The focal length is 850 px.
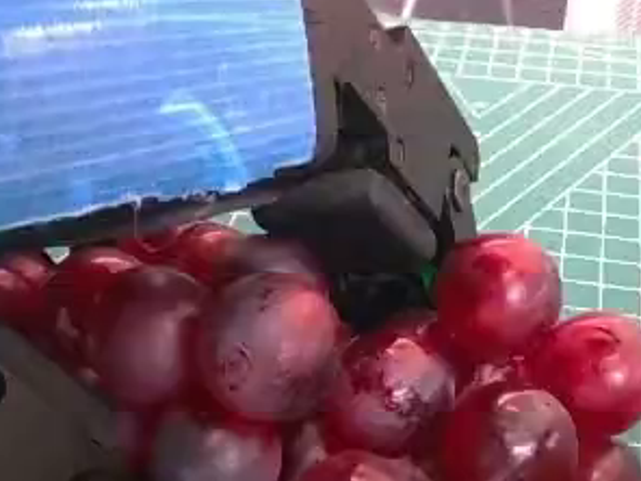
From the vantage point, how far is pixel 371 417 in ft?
0.33

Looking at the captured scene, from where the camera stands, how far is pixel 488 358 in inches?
4.51

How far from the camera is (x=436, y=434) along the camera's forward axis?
0.347ft

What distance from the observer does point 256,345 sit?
0.09 m

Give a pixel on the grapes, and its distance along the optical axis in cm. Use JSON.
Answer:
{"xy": [384, 443], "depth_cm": 10.3}

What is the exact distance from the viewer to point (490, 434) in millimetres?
100

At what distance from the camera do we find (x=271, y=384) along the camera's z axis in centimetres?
9.2

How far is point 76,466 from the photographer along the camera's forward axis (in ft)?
0.29

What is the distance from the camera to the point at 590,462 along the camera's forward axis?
0.368 ft
